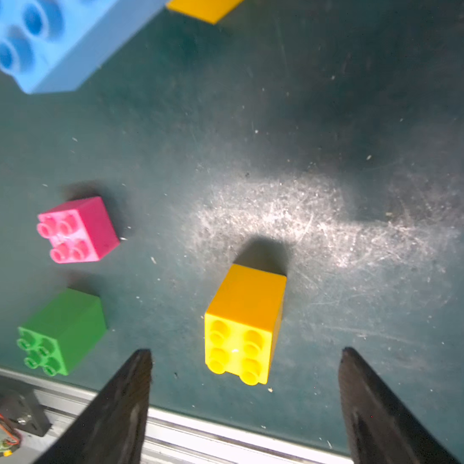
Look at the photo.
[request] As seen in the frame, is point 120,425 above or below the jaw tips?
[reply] below
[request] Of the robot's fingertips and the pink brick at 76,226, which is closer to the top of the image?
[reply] the pink brick at 76,226
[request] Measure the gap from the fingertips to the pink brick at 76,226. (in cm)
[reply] 12.0 centimetres
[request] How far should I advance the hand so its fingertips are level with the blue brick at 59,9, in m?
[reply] 0.029 metres
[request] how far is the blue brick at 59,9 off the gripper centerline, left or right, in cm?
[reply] 4.9 centimetres left
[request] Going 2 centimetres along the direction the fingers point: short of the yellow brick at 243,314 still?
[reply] yes
